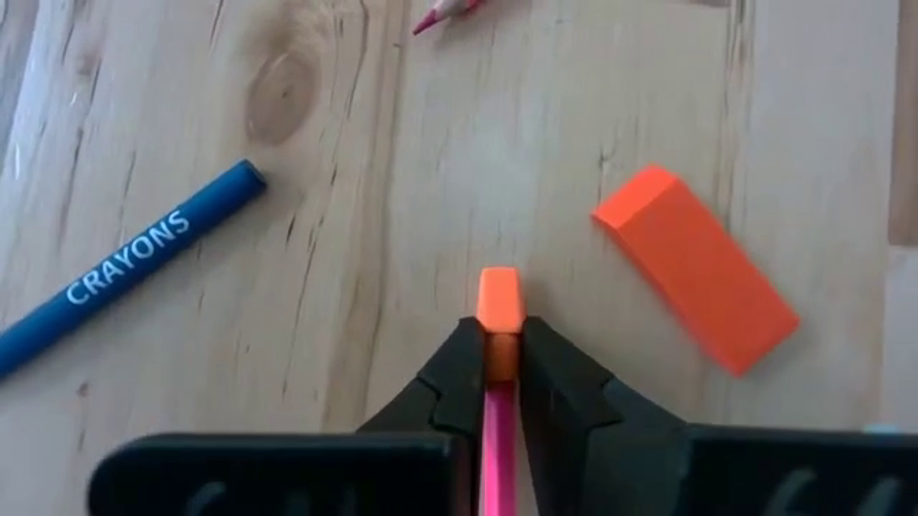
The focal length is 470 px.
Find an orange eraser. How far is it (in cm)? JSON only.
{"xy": [696, 288], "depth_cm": 9.3}
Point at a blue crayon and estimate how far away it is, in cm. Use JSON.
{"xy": [131, 265], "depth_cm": 9.1}
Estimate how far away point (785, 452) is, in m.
0.036
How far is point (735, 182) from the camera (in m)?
0.097
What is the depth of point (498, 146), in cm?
9.8
